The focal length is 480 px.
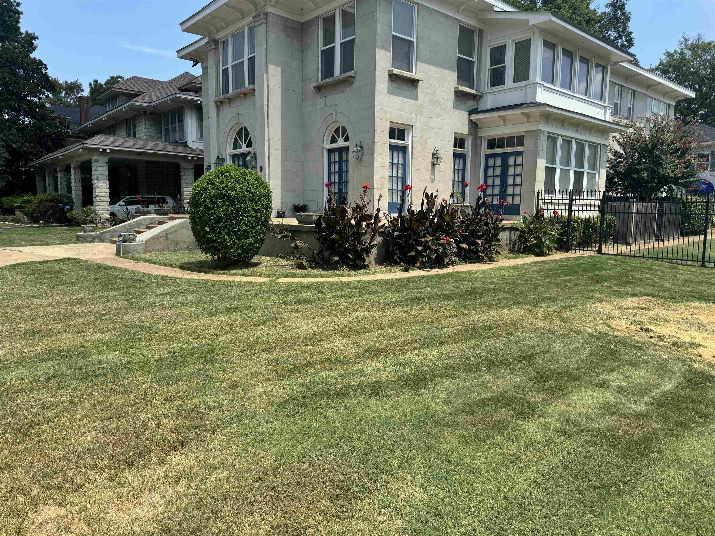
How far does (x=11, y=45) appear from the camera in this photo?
3378cm

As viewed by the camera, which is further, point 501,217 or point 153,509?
point 501,217

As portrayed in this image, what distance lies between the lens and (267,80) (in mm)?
14234

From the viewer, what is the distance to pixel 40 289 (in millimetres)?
7824

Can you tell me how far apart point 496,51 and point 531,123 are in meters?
2.82

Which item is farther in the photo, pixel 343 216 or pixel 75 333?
pixel 343 216

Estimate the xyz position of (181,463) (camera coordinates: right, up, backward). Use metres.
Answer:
(-1.04, -1.15, -2.81)

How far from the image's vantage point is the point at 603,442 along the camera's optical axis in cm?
312

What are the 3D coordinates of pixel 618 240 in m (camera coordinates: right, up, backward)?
(8.63, 0.92, -15.78)

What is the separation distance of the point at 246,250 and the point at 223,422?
22.8 ft

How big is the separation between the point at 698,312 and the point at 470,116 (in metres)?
10.5

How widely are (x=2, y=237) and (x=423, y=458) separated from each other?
798 inches

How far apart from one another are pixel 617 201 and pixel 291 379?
45.6 ft

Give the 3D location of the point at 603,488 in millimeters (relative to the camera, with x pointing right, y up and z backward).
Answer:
(1358, -1222, -2641)

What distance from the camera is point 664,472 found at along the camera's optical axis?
2.82 metres

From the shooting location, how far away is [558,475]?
2742 millimetres

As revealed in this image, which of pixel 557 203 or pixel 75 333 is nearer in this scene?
pixel 75 333

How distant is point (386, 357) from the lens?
466cm

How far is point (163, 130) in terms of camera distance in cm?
2752

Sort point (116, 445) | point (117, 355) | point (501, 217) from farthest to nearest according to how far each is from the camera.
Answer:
point (501, 217) → point (117, 355) → point (116, 445)

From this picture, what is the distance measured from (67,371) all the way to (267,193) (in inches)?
257

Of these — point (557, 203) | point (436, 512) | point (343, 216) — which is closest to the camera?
point (436, 512)

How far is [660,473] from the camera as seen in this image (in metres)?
2.80
